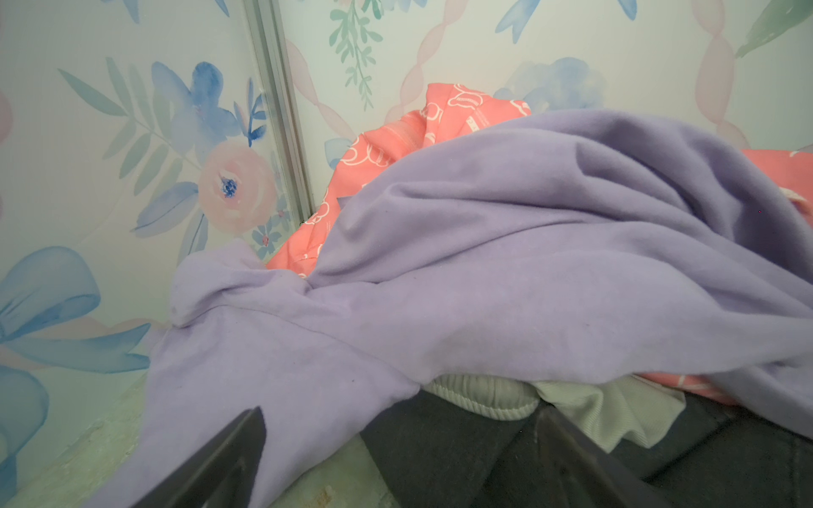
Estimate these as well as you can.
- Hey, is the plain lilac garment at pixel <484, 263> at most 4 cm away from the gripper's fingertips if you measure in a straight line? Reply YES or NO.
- NO.
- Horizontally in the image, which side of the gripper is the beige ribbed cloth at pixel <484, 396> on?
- Right.
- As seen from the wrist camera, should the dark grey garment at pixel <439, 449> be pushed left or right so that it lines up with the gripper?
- Left.
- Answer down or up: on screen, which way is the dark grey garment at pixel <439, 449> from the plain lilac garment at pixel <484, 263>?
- Down.
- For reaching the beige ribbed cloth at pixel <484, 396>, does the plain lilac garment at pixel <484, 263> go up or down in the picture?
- Down.
